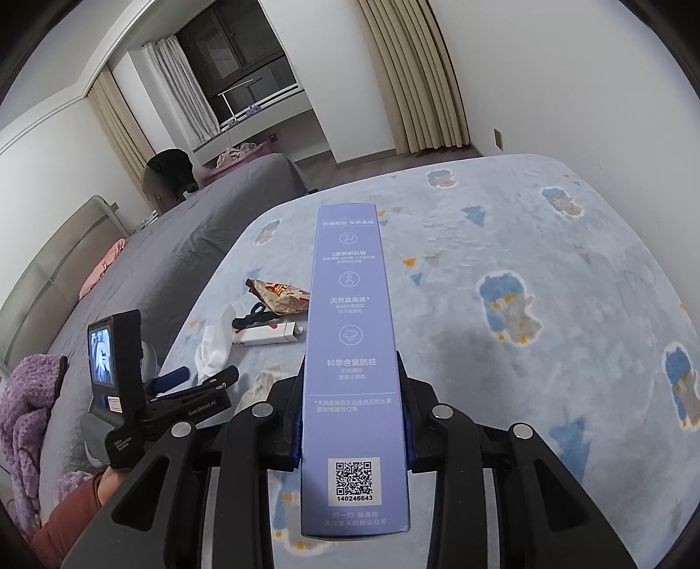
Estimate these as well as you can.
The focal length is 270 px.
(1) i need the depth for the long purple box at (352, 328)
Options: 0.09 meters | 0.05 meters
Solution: 0.09 meters
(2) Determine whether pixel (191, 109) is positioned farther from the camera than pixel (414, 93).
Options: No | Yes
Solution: Yes
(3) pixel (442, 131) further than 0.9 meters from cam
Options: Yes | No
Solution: Yes
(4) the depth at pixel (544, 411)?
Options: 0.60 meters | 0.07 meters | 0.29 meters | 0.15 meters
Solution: 0.15 meters
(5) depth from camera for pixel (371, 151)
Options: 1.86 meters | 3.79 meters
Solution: 1.86 meters
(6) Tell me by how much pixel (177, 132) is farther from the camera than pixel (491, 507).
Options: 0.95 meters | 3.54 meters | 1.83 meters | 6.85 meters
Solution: 1.83 meters
